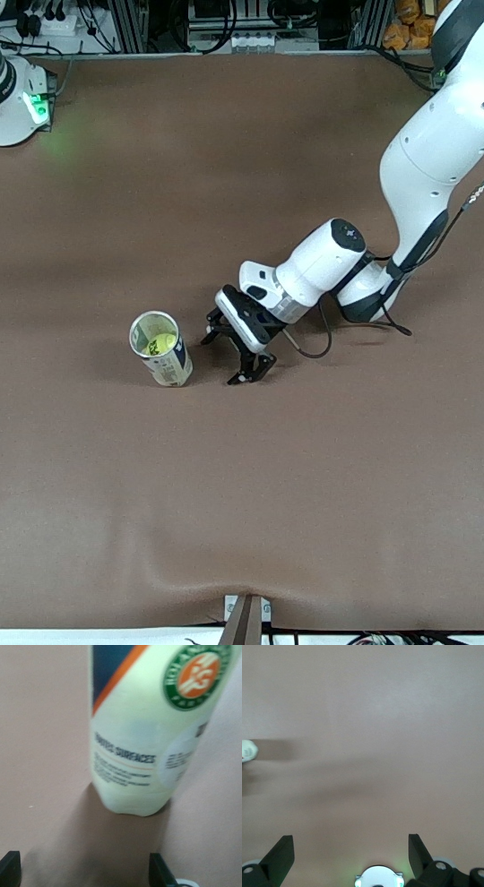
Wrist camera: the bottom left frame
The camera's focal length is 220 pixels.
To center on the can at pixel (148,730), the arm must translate right.
